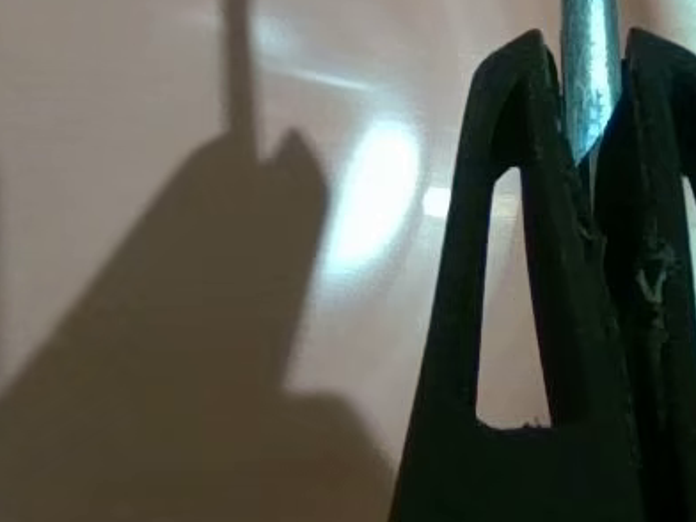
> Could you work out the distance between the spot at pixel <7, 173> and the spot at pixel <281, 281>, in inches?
1.9 inches
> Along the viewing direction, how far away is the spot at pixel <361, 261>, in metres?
0.205 metres
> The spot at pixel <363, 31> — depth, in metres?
0.202 metres
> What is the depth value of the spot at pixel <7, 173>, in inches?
7.6 inches
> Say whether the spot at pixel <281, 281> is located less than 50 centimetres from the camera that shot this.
Yes
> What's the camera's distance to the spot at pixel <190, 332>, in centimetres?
20.1 centimetres
